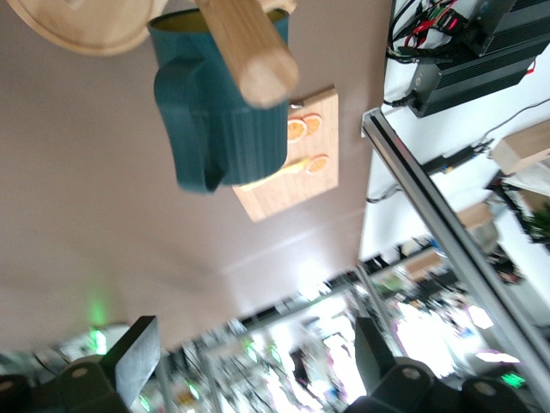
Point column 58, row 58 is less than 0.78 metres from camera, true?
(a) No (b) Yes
b

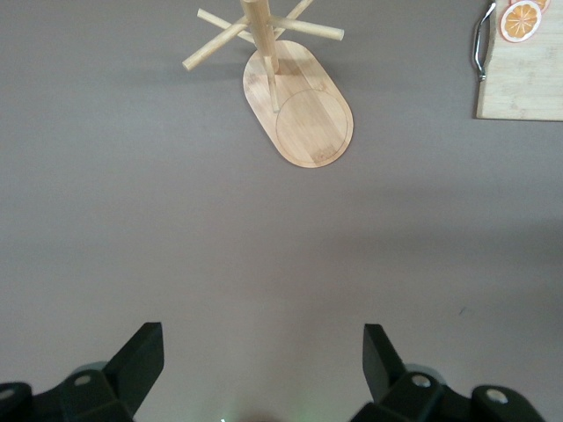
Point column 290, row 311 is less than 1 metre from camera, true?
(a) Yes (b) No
a

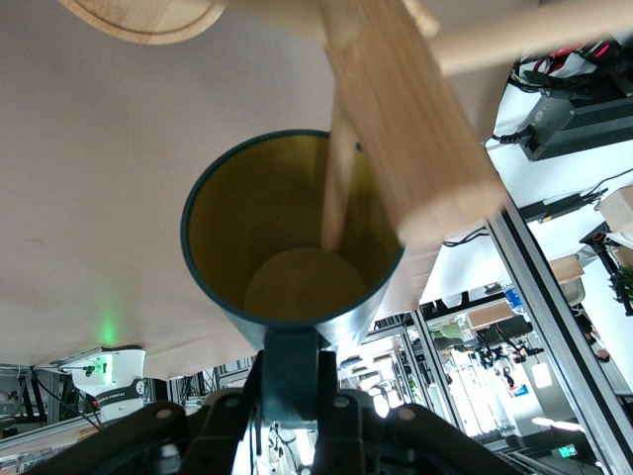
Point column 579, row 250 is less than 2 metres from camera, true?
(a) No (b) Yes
b

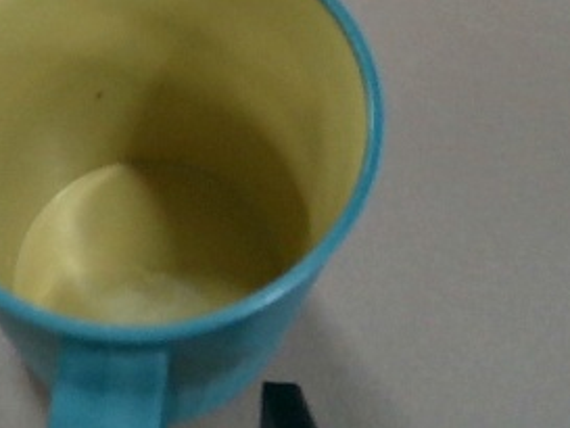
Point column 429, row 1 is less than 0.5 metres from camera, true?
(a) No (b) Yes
b

